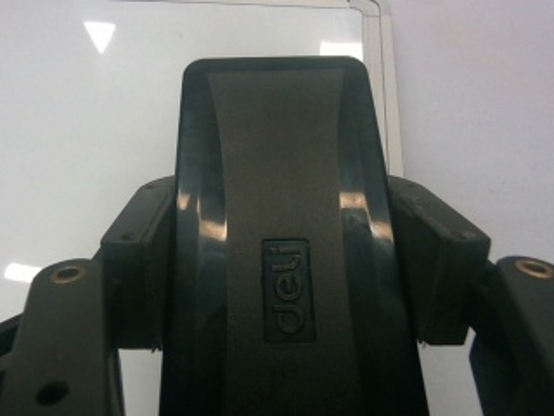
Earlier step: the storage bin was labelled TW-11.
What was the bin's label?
TW-11
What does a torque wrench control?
How tightly a fastener is turned
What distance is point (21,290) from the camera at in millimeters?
approx. 151 mm
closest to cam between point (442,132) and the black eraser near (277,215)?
the black eraser near (277,215)
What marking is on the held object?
The word "deli"
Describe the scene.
A dark gripper holds a long black object between its two jaws. Behind it is a glossy white board with a pale frame, next to a plain light surface.
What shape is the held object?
It is a long rectangle with rounded corners.
